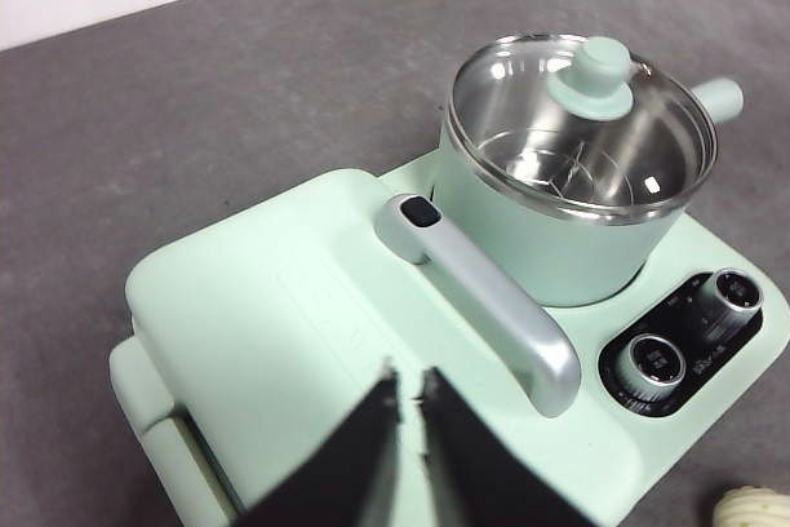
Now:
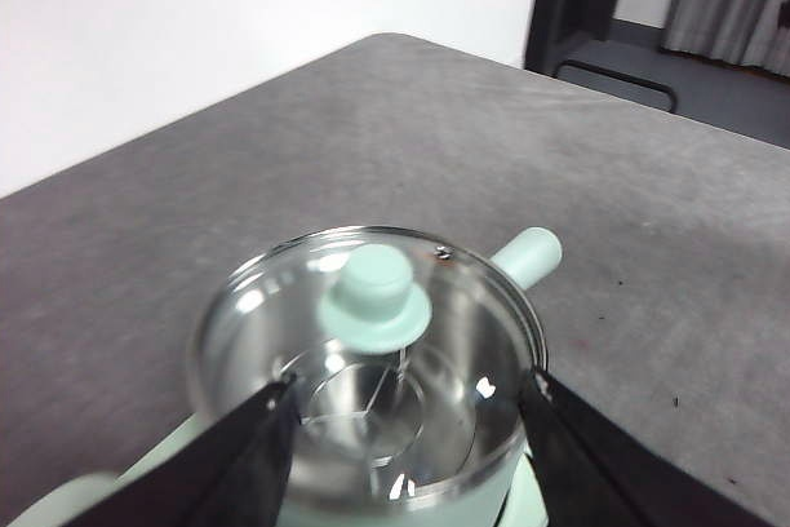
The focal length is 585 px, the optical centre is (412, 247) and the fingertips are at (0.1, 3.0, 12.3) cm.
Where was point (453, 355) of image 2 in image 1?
[620, 162]
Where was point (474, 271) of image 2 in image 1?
[663, 94]
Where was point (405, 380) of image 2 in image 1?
[577, 174]
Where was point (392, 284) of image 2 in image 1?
[616, 66]
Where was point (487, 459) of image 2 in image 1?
[651, 205]
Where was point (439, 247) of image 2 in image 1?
[643, 66]
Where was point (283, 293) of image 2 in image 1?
[514, 78]
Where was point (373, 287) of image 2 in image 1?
[601, 65]
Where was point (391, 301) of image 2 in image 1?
[611, 81]
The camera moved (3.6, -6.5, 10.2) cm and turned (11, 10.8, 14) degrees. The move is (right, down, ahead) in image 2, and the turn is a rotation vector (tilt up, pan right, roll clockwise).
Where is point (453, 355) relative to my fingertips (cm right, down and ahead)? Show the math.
In image 1: (620, 162)
Lens distortion: small
With the camera's turn undone = (620, 162) rotated by (-11, -10.8, -14) degrees = (489, 243)
Disparity in y = 243 - 355 = -112 px
Pixels from centre = 243 - 247 = -4 px
Depth = (focal length × move down - pixels from centre × move ahead) / disparity = (585 × (-6.5) - (-4) × 10.2) / (-112) = (-3802.5 - (-40.8)) / (-112) = -3761.7 / (-112) = 33.6 cm
Right of the camera = (x - centre x) × depth / focal length = (453 - 412) × 33.6 / 585 = 2.4 cm
Down from the camera = (y - centre y) × depth / focal length = (355 - 247) × 33.6 / 585 = 6.2 cm
Offset = (right, down, depth) - fingertips = (2.4, 6.2, 33.6) - (0.1, 3.0, 12.3) = (2.3, 3.2, 21.3) cm
Would closing now pinch that exact spot? no
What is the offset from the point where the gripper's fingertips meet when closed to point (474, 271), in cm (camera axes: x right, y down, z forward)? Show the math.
In image 1: (663, 94)
Lens distortion: small
With the camera's turn undone = (663, 94) rotated by (-11, -10.8, -14) degrees = (508, 176)
Disparity in y = 176 - 271 = -95 px
Pixels from centre = 176 - 247 = -71 px
Depth = (focal length × move down - pixels from centre × move ahead) / disparity = (585 × (-6.5) - (-71) × 10.2) / (-95) = (-3802.5 - (-724.2)) / (-95) = -3078.3 / (-95) = 32.4 cm
Right of the camera = (x - centre x) × depth / focal length = (474 - 412) × 32.4 / 585 = 3.4 cm
Down from the camera = (y - centre y) × depth / focal length = (271 - 247) × 32.4 / 585 = 1.3 cm
Offset = (right, down, depth) - fingertips = (3.4, 1.3, 32.4) - (0.1, 3.0, 12.3) = (3.3, -1.7, 20.1) cm
Would closing now pinch that exact spot? no
